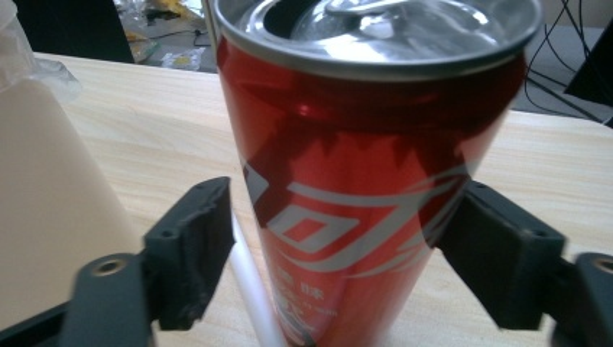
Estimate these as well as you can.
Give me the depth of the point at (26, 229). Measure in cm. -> 10.2 cm.
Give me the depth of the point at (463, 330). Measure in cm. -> 15.4 cm.
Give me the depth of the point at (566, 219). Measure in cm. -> 19.8 cm.
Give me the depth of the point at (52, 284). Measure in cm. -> 11.6 cm.
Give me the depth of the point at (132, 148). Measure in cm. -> 25.2 cm.
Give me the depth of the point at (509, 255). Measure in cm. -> 6.8 cm.
